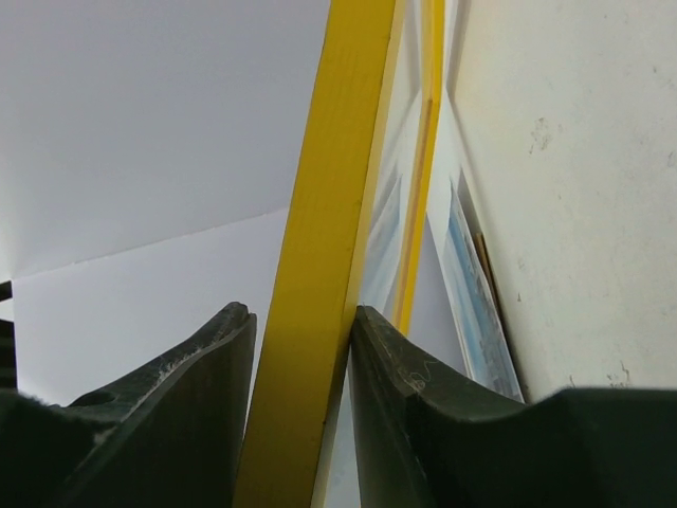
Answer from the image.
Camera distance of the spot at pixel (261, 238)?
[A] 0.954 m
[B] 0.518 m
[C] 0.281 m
A

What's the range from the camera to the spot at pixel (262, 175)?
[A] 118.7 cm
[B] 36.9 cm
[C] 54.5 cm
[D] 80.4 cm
D

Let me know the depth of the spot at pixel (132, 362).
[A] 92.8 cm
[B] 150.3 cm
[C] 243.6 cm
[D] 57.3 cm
A

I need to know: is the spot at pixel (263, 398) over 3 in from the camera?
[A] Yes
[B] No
A

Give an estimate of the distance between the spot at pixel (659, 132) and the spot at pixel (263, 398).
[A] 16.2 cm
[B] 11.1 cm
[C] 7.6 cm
A

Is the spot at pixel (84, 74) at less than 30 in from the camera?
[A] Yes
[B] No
A

